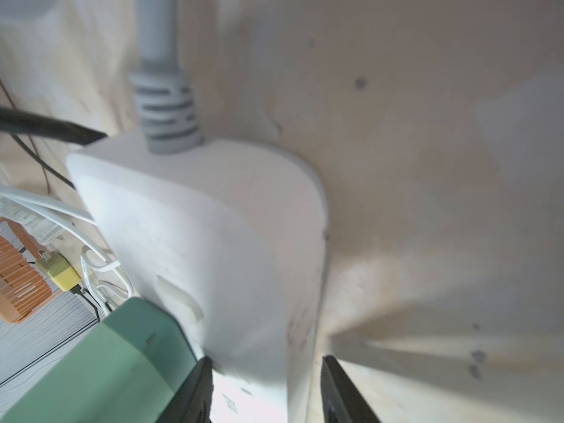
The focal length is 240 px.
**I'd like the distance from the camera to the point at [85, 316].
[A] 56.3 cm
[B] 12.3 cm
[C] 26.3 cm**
[A]

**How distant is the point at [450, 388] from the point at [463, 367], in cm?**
1.2 cm

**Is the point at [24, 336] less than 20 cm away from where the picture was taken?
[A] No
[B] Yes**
[A]

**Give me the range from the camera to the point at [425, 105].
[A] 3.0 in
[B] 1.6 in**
[B]

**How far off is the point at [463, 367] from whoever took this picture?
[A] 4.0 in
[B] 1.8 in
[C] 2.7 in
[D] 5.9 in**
[C]

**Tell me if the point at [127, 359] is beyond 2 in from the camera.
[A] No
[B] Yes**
[B]

